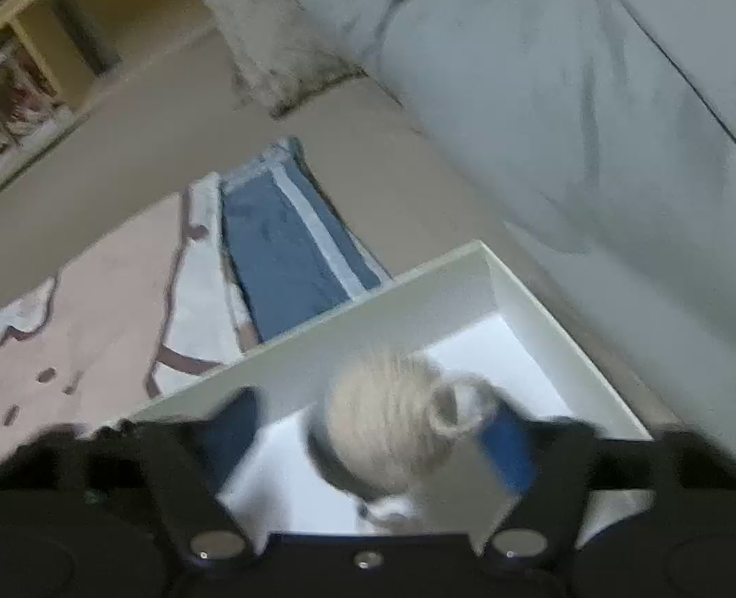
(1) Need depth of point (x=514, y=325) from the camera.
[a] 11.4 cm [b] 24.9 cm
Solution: [b] 24.9 cm
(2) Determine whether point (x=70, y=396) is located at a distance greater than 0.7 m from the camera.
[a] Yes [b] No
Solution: [b] No
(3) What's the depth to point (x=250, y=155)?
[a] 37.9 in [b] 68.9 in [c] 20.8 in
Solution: [c] 20.8 in
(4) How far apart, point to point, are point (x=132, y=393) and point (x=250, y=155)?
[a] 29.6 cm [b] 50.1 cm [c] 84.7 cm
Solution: [a] 29.6 cm
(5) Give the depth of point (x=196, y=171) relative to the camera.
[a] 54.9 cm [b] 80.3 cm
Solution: [a] 54.9 cm
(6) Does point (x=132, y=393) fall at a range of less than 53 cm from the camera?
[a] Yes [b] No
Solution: [a] Yes
